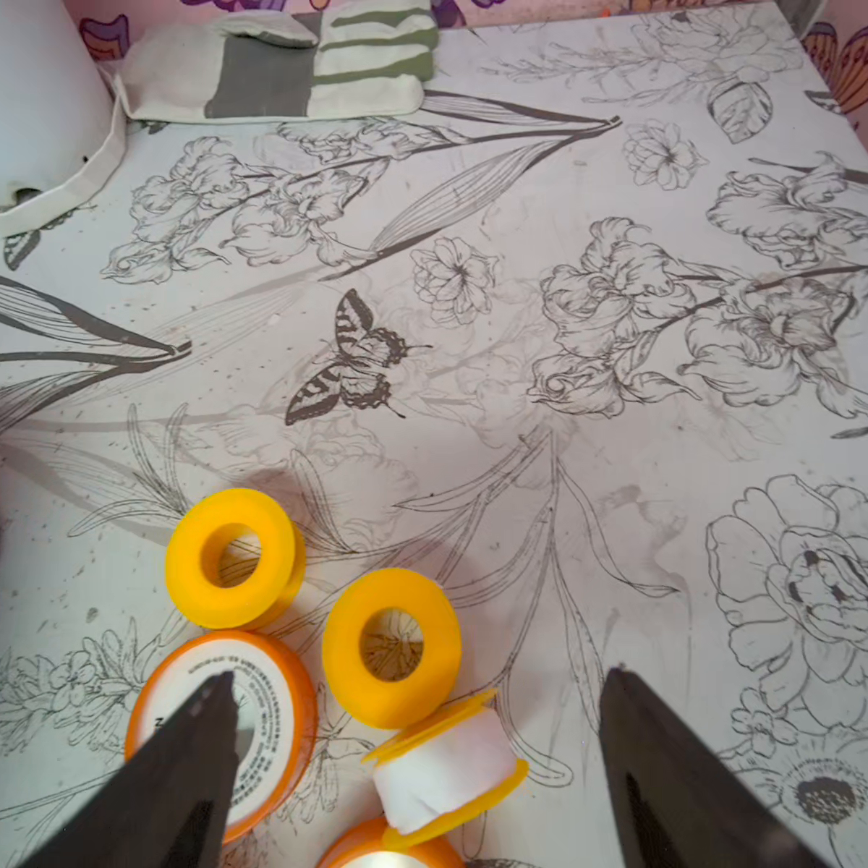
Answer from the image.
With x right, y down, z forward as the camera axes, give the position of the sealing tape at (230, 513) relative to the gripper's fingertips in millimeters.
(-89, -12, 133)
Camera-frame coordinates of the yellow spool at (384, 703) (x right, y down, z forward), in millimeters?
(-14, 104, 195)
